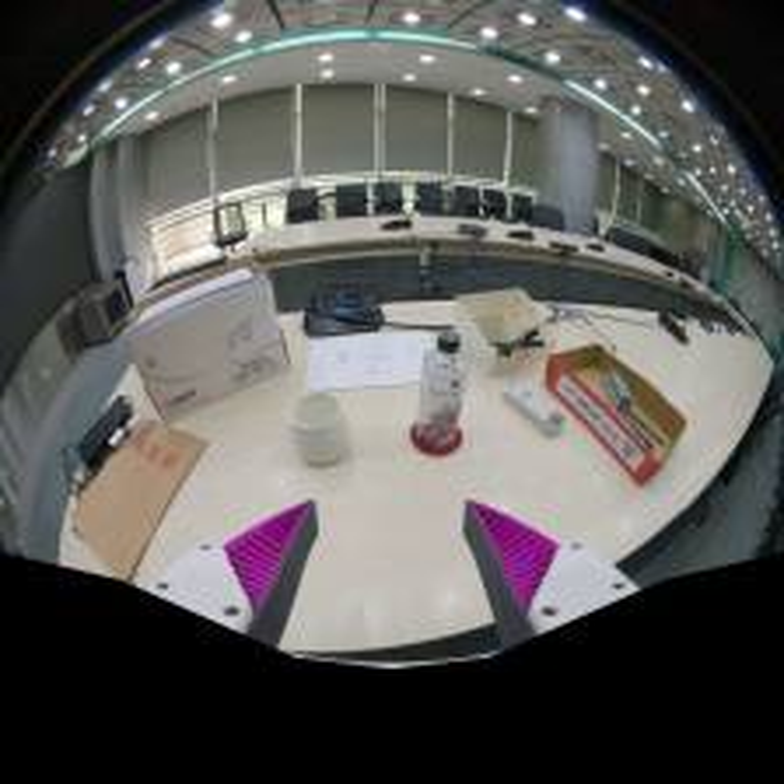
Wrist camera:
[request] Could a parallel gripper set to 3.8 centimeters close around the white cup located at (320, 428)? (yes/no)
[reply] No
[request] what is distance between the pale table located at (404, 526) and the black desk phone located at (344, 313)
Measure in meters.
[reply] Approximately 0.560 meters.
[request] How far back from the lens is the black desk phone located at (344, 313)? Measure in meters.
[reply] Approximately 0.771 meters.
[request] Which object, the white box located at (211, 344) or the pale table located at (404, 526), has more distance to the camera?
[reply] The farther one is the white box.
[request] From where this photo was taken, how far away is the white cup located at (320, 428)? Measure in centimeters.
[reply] Close to 41.9 centimeters.
